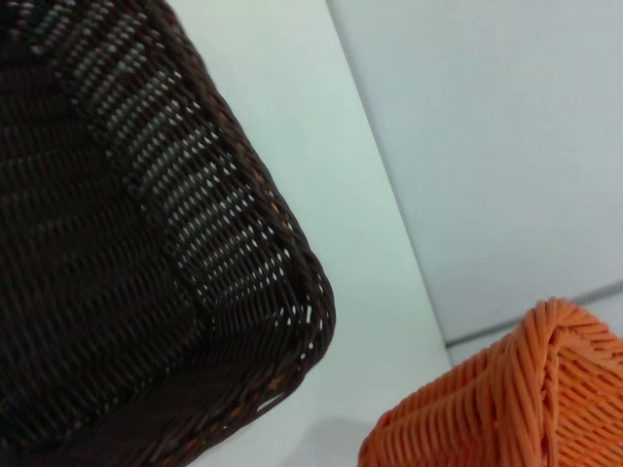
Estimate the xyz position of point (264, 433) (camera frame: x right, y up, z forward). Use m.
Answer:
(-0.035, -0.128, 0.382)

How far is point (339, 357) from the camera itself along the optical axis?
0.445 meters

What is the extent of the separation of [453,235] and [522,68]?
15.9 cm

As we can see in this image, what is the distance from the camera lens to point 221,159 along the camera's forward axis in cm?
34.5

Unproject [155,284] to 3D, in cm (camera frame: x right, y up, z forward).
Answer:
(-10.1, -3.1, 36.6)

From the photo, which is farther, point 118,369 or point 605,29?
point 605,29

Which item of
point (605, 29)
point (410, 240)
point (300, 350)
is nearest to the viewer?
point (300, 350)

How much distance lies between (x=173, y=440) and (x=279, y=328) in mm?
101

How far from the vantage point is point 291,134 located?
1.657 feet

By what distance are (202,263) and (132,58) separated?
130 millimetres

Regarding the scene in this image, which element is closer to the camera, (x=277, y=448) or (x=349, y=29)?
(x=277, y=448)

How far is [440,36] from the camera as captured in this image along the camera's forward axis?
538mm

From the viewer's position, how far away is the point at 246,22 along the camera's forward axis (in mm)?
523

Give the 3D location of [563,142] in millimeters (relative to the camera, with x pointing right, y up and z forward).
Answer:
(198, 75, 482)

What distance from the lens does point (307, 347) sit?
1.031ft

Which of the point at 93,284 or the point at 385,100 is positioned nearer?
the point at 93,284

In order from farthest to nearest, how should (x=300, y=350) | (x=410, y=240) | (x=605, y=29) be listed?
(x=410, y=240) → (x=605, y=29) → (x=300, y=350)

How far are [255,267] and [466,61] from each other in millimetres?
297

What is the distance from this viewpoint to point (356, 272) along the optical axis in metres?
0.493

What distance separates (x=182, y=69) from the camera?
34.0cm

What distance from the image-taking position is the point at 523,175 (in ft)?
1.663

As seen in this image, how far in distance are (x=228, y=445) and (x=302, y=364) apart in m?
0.096

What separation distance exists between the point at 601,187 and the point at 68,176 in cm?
38.8
